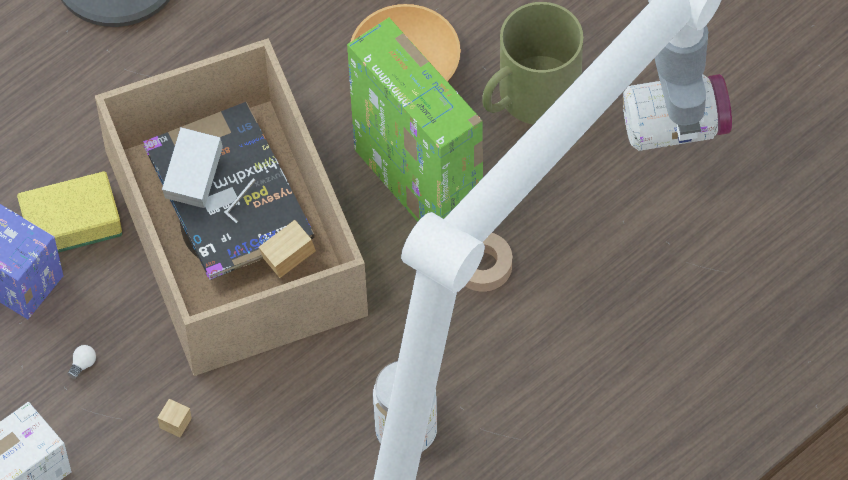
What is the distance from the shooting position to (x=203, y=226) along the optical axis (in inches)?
145.32

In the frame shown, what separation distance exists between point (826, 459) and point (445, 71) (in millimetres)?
1068

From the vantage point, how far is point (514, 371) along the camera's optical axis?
12.052 feet

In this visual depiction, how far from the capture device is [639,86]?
141.93 inches

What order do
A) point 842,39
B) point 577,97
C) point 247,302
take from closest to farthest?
point 577,97, point 247,302, point 842,39

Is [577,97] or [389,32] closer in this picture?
[577,97]

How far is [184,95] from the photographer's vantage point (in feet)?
12.338

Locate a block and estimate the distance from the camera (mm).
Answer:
[287, 248], 3650 mm

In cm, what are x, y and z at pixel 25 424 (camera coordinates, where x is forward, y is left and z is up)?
(357.2, 41.6, -19.2)

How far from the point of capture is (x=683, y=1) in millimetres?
3385

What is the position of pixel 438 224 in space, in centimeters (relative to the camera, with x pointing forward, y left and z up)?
(314.4, -1.3, 1.4)

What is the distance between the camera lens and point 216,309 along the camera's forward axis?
3580mm

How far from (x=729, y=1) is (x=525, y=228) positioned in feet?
1.234

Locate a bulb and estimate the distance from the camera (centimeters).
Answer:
[81,360], 366.5 centimeters

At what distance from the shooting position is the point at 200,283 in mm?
3728

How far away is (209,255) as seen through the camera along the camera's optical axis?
12.057ft

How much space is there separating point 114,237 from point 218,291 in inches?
5.31

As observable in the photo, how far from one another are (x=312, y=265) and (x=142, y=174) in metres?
0.223

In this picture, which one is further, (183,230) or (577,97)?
(183,230)
